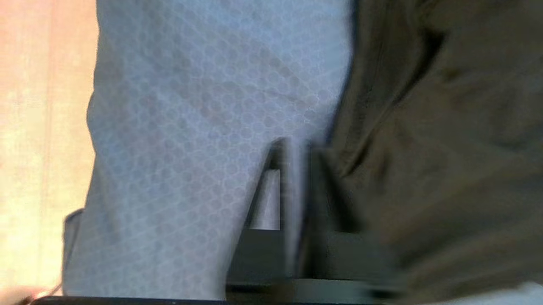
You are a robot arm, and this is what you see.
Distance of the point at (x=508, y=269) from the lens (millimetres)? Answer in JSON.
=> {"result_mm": 179}
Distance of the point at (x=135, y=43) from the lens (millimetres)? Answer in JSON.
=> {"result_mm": 164}
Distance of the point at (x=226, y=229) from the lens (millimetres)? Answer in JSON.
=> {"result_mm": 170}
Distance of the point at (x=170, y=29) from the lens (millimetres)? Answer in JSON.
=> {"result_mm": 161}
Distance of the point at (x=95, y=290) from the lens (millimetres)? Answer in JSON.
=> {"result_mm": 172}
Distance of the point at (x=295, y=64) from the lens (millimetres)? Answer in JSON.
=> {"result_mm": 170}
